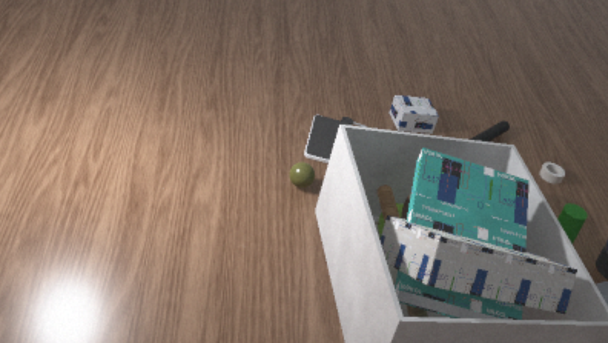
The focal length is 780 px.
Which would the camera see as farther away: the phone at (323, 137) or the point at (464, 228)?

The phone at (323, 137).

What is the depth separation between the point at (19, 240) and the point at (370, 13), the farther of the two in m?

~0.89 meters.

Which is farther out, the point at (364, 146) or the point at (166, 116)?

The point at (166, 116).

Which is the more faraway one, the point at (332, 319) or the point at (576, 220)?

The point at (576, 220).

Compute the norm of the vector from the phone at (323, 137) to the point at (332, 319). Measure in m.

~0.45 meters.

